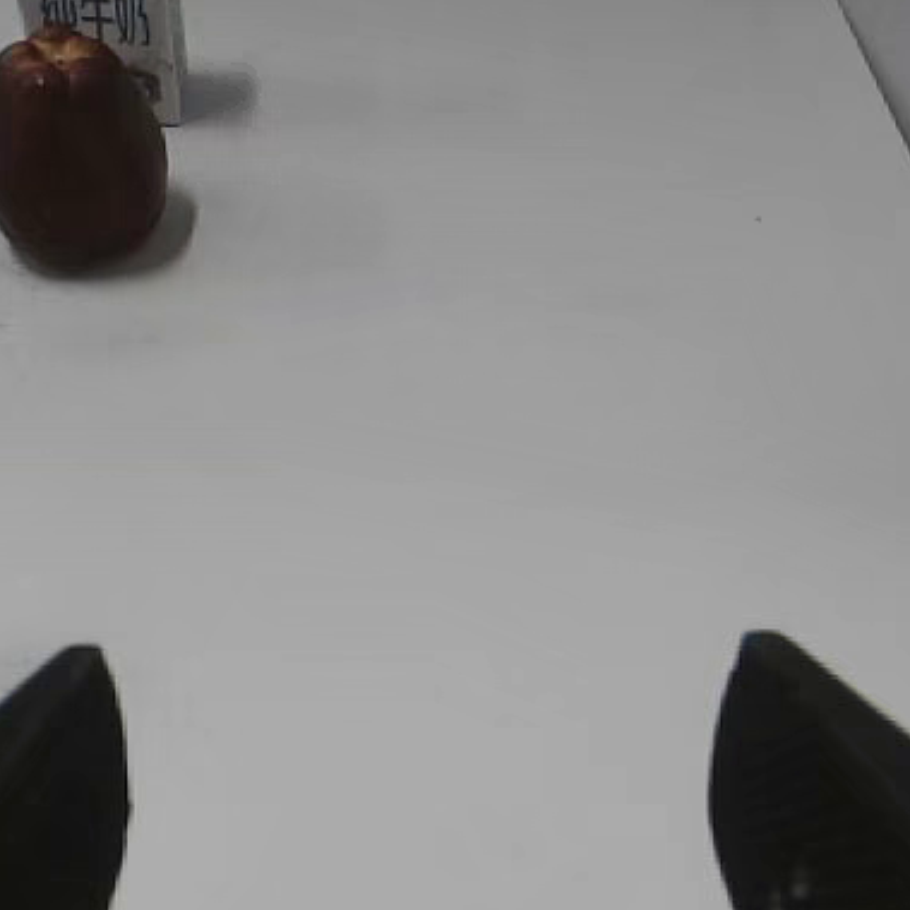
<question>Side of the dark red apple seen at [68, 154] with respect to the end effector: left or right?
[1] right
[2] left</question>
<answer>[2]</answer>
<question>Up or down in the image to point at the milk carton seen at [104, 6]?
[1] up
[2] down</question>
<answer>[1]</answer>
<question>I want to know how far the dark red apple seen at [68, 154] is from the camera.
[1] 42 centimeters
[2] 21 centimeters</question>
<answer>[1]</answer>
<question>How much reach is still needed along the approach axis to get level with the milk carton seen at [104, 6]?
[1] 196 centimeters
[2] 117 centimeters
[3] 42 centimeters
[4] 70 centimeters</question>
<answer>[3]</answer>
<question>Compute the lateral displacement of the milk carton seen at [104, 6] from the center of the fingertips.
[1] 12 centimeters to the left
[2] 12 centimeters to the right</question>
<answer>[1]</answer>
